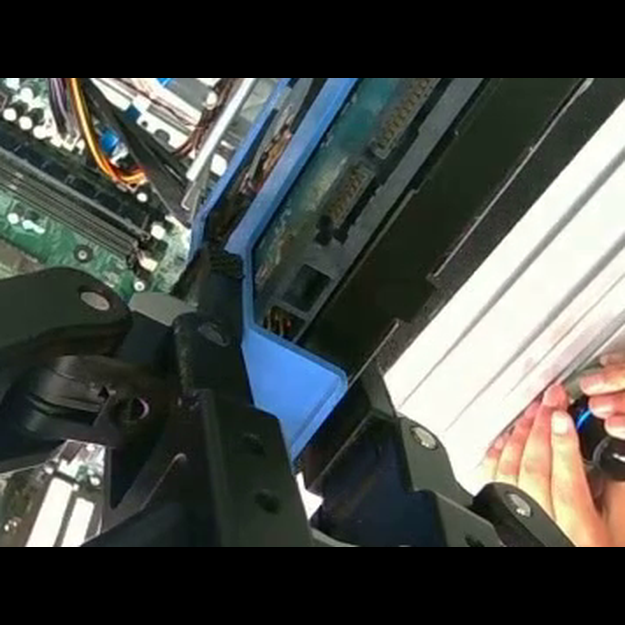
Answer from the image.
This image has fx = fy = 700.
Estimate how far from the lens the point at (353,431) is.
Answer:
12.9 cm
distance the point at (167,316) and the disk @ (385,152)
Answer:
4.6 cm
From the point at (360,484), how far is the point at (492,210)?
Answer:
5.2 cm
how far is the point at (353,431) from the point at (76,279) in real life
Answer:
5.7 cm
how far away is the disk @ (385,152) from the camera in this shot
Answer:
12.2 cm
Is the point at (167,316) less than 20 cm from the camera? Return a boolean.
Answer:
true
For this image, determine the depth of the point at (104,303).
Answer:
10.8 cm
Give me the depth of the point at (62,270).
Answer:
10.8 cm
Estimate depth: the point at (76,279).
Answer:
10.8 cm
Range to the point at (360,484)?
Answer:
12.3 cm
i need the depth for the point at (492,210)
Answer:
12.1 cm
